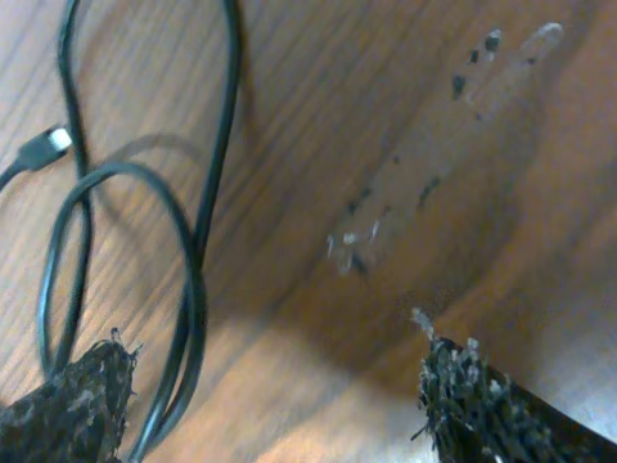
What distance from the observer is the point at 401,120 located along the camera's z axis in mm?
122

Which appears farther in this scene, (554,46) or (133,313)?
(133,313)

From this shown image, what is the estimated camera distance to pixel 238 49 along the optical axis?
14.1cm

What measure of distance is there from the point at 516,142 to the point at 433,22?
0.040 metres

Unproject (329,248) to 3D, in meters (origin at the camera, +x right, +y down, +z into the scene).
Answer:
(0.006, 0.005, 0.129)

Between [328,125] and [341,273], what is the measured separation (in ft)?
0.149

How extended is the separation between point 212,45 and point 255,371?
114mm

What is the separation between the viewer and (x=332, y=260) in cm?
12.8

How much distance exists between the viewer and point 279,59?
136 mm

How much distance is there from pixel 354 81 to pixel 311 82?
1.4cm

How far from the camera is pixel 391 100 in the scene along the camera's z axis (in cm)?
12.3

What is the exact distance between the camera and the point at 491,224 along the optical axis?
113 mm

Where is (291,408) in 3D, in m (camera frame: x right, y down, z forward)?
(-0.006, 0.056, 0.132)

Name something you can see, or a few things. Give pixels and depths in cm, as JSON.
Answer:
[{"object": "plug", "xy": [44, 144], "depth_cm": 17.2}]

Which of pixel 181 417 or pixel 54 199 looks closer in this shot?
pixel 181 417

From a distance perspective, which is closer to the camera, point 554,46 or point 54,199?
point 554,46

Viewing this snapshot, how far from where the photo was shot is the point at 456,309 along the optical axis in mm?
116

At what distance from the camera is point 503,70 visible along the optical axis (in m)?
0.113
